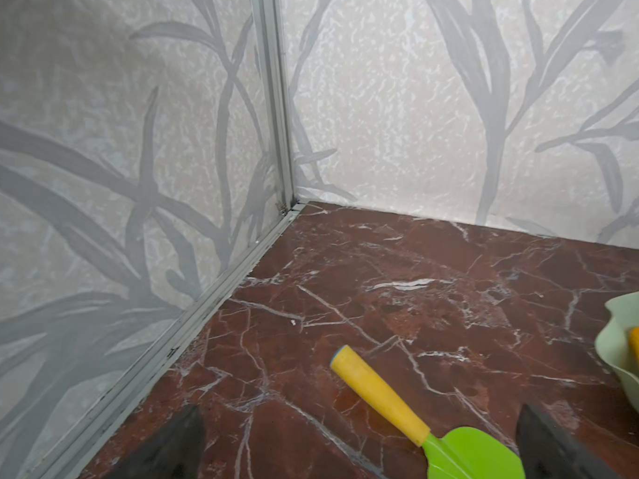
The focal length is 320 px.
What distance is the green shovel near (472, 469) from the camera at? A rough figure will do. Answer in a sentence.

Relative to the camera, the green shovel near (472, 469) sits at a depth of 25 centimeters.

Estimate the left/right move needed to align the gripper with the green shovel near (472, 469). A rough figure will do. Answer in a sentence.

The side offset from the fingertips to the green shovel near (472, 469) works out to 9 centimeters to the right.

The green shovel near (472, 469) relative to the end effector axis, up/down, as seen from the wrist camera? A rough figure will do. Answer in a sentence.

Seen from the wrist camera, the green shovel near (472, 469) sits off the gripper axis vertically, at 18 centimeters down.

